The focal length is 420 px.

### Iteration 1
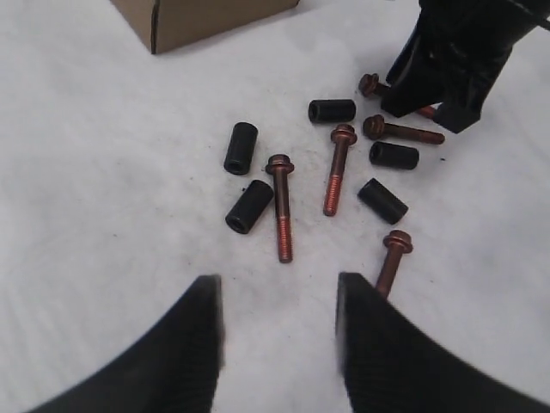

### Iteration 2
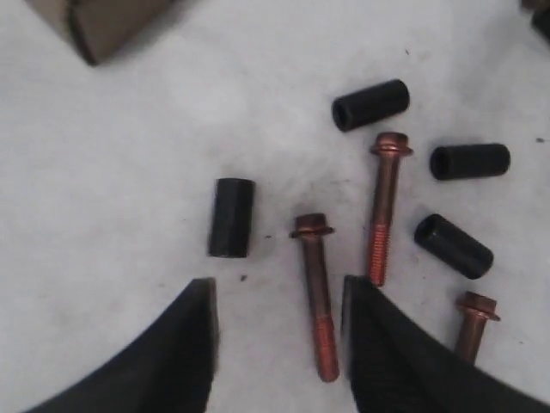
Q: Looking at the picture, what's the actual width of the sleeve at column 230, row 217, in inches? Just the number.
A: 0.7
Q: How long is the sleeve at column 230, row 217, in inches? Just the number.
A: 1.4
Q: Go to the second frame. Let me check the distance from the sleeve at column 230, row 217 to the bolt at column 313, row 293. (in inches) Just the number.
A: 2.0
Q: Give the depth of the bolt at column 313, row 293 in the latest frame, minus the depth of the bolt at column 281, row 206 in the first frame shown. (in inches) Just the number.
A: -3.2
